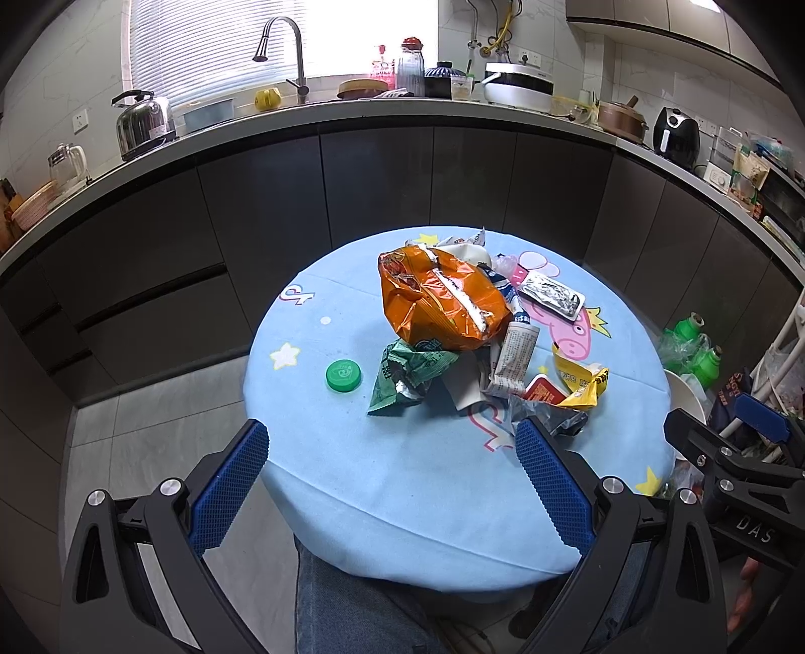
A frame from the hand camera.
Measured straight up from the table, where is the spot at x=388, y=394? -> 1.7 cm
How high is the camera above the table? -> 25.6 cm
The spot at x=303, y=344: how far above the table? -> 0.0 cm
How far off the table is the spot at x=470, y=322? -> 6.9 cm
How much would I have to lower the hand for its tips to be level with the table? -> 13.9 cm
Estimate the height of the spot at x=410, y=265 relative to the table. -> 7.8 cm
